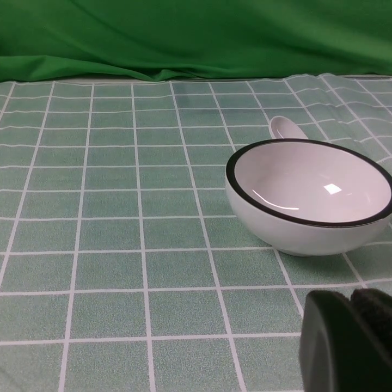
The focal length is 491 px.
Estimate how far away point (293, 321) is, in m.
0.300
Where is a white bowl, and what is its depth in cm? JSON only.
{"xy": [312, 196], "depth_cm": 36.4}
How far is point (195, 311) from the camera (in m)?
0.305
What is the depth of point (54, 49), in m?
0.605
